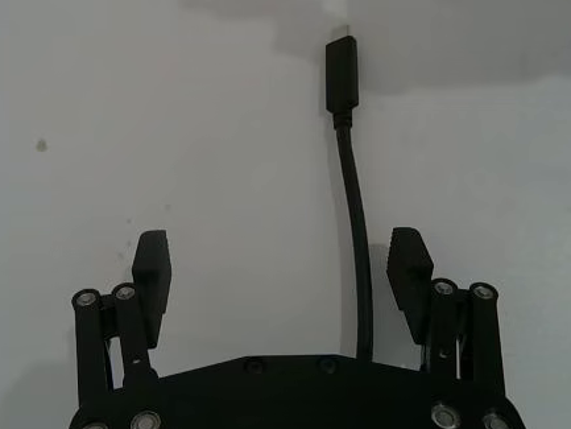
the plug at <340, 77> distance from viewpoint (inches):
7.8
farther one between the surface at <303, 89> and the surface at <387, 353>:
surface at <303, 89>
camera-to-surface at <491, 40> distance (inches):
7.7
